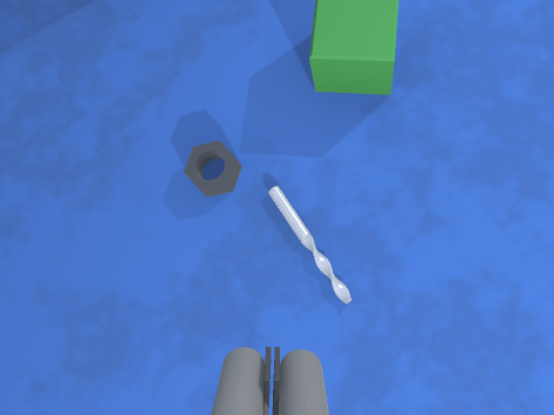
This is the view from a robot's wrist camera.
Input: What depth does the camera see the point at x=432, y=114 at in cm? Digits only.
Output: 29.3
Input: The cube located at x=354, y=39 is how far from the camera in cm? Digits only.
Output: 26.5
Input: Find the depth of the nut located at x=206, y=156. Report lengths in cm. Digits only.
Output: 30.0
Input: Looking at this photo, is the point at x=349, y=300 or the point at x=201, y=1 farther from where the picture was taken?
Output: point at x=201, y=1
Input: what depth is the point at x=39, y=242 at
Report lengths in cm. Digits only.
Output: 31.1
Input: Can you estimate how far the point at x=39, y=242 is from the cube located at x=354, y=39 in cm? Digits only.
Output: 20.5
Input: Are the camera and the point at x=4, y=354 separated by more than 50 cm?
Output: no
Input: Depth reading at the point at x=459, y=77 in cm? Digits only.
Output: 29.6
